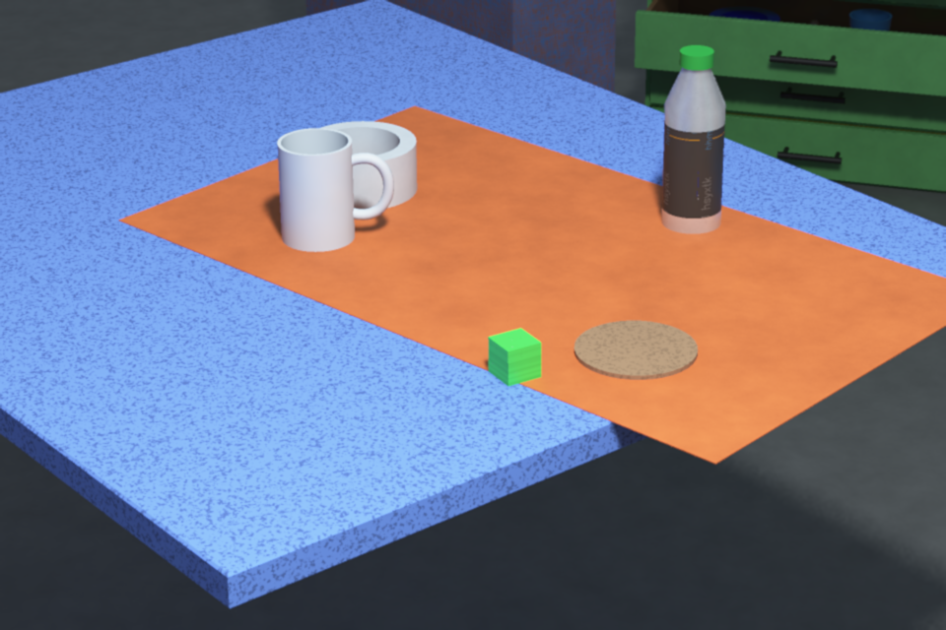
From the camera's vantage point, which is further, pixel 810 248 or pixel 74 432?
pixel 810 248

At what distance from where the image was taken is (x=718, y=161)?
7.028ft

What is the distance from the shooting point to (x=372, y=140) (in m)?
2.280

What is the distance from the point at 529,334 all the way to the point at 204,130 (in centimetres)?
62.1

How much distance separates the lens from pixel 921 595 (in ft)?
9.250

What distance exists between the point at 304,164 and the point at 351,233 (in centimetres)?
8.6

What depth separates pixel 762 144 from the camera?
395.4cm

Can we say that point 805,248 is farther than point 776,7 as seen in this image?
No

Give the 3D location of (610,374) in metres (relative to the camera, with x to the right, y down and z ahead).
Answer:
(0.109, 0.047, 1.908)

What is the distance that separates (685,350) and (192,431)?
0.405m

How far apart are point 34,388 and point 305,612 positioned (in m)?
0.953

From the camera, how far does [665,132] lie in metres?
2.140

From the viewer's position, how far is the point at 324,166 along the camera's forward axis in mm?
2099

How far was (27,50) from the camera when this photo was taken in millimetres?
4581

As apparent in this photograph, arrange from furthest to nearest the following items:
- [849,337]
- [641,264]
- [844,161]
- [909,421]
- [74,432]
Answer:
[844,161] > [909,421] > [641,264] > [849,337] > [74,432]

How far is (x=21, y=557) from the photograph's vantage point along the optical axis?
9.556ft

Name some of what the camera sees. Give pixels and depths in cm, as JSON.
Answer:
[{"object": "cube", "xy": [514, 356], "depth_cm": 188.7}, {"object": "bottle", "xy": [694, 146], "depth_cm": 212.4}]

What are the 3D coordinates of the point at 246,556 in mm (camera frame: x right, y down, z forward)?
(-157, 168, 1669)
